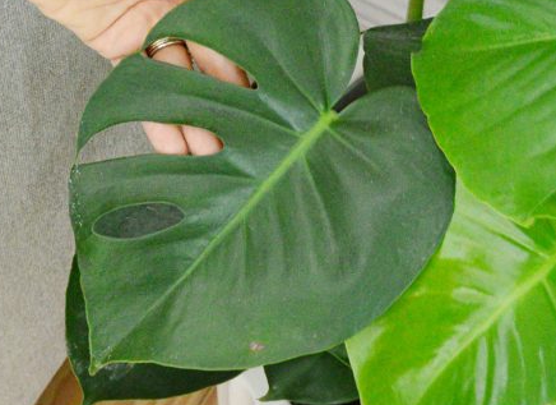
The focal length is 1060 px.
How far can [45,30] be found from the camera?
2.70 feet

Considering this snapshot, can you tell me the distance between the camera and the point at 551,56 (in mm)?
515

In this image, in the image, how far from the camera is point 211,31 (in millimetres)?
616

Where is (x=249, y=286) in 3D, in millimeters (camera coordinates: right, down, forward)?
(-15, 44, 559)

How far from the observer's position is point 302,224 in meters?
0.58

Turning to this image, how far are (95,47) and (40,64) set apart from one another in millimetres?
45

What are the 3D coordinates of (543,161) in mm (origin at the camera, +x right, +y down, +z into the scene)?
(125, -19, 496)

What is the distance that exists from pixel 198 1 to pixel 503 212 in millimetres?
236

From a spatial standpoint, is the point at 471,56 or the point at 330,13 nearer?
the point at 471,56

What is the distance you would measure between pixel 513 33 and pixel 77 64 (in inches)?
18.2

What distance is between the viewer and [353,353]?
1.89 feet

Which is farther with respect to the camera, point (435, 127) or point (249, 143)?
point (249, 143)

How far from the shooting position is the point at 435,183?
572 millimetres

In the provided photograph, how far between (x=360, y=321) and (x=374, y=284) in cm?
2

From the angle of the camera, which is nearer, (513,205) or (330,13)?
(513,205)

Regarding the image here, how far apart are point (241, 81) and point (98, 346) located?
314 mm

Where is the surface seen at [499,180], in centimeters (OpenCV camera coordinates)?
(10, -1, 49)

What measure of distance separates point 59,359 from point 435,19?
0.66 meters

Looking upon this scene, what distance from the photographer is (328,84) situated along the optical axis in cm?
62

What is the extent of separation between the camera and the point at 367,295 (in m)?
0.55

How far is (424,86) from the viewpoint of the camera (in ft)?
1.70
